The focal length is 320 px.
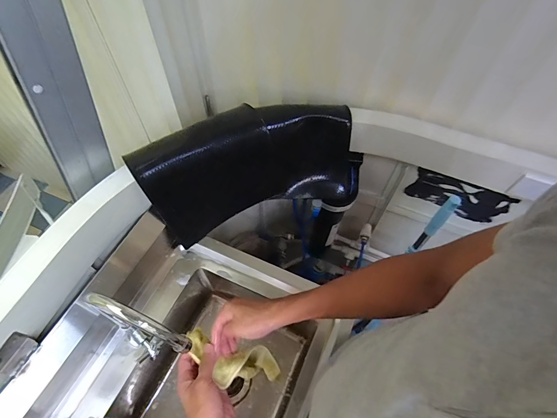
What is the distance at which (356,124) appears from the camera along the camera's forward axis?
71.8 cm

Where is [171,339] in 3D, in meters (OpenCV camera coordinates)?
(-0.144, 0.176, 0.433)

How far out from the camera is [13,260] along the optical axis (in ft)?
3.651

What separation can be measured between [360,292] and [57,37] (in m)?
0.573

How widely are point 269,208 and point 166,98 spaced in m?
0.474

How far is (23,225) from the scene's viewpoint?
942 millimetres

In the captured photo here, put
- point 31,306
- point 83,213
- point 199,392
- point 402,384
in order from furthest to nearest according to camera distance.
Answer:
point 83,213, point 31,306, point 199,392, point 402,384

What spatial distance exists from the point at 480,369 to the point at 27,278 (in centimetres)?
65.7

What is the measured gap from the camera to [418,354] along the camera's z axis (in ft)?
0.835

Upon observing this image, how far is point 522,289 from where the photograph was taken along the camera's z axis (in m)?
0.207

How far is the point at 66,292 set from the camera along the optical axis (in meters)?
0.594

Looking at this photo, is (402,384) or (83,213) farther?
(83,213)

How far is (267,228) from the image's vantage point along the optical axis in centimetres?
116.0

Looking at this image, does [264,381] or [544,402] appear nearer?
[544,402]

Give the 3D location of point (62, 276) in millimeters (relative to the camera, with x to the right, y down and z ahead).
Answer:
(-395, 124, 588)

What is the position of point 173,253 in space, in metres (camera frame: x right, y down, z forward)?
(-0.246, 0.106, 0.756)

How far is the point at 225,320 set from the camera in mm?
522

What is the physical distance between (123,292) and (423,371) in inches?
24.19

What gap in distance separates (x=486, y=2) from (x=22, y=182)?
45.16 inches

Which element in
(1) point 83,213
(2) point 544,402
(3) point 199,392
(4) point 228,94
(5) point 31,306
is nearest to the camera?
(2) point 544,402

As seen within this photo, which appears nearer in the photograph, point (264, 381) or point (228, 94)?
point (264, 381)

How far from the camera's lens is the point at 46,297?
567 mm

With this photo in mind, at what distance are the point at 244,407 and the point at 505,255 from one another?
2.413 feet
